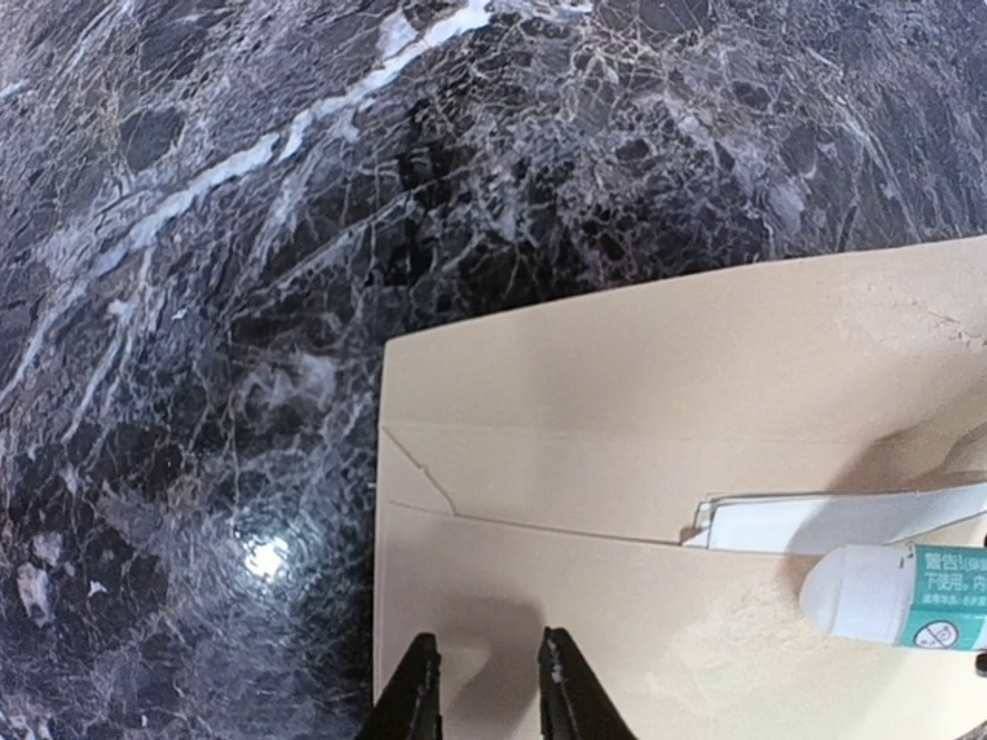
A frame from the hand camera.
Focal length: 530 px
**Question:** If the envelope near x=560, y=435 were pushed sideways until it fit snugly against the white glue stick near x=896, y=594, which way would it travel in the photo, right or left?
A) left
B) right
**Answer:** B) right

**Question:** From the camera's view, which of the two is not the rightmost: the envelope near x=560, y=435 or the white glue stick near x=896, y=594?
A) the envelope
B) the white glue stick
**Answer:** A) the envelope

